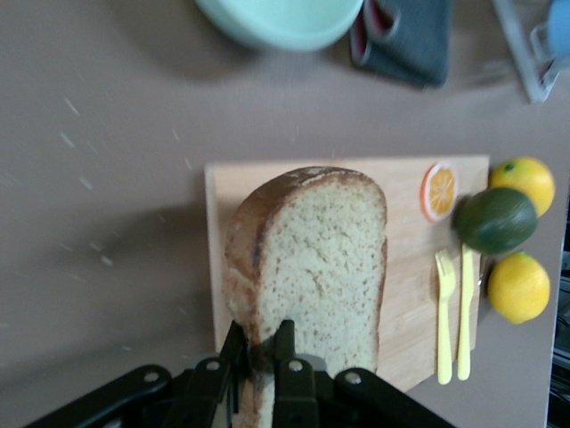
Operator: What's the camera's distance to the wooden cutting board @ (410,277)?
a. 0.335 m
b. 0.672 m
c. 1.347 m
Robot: a
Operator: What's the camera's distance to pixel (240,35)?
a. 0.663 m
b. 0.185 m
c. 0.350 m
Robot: b
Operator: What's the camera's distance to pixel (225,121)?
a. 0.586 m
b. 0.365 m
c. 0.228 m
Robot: c
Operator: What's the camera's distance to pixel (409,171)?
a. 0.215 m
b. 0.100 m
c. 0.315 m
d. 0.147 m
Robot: c
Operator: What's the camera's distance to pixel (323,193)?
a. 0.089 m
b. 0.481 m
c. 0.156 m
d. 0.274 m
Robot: c
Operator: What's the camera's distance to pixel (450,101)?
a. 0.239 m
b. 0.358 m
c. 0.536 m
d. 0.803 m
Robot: b
